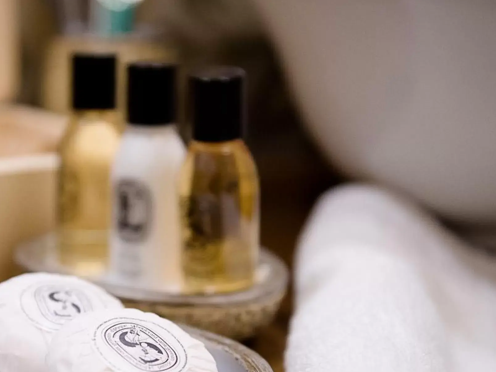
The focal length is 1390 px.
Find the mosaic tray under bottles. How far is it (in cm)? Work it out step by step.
Location: (180, 306)
Edges: (15, 259), (276, 309)
Size in pixels = √((276 - 15)² + (309 - 259)²) = 266 px
Real size ≈ 12.1 cm
Depth = focal length × real size / size in pixels = 1390 × 12.1 / 266 = 63.2 cm
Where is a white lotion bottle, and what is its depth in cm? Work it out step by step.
Location: (147, 185)
Edges: (144, 287), (151, 62)
Size in pixels = √((151 - 144)² + (287 - 62)²) = 225 px
Real size ≈ 10.4 cm
Depth = focal length × real size / size in pixels = 1390 × 10.4 / 225 = 64.2 cm
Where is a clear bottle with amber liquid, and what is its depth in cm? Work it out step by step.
Location: (88, 166)
Edges: (79, 274), (97, 55)
Size in pixels = √((97 - 79)² + (274 - 55)²) = 220 px
Real size ≈ 11.0 cm
Depth = focal length × real size / size in pixels = 1390 × 11.0 / 220 = 69.5 cm
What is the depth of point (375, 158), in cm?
81.7
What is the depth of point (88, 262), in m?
0.692
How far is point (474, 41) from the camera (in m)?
0.736
